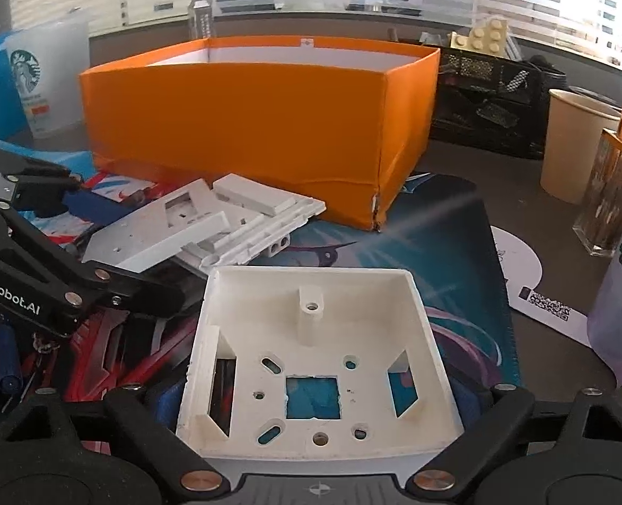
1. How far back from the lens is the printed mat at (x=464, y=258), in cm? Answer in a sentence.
Along the camera's viewing axis, the printed mat at (x=464, y=258) is 23.5 cm out.
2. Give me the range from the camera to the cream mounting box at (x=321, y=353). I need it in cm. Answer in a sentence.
The camera is separated from the cream mounting box at (x=321, y=353) by 15.2 cm.
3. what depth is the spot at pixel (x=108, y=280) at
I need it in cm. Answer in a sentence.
The camera sees the spot at pixel (x=108, y=280) at a depth of 15.3 cm.
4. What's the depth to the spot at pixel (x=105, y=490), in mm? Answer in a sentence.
Looking through the camera, the spot at pixel (x=105, y=490) is about 47 mm away.
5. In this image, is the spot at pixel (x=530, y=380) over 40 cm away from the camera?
no
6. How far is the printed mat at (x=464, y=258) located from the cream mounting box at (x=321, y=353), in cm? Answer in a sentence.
The printed mat at (x=464, y=258) and the cream mounting box at (x=321, y=353) sit about 12.9 cm from each other.
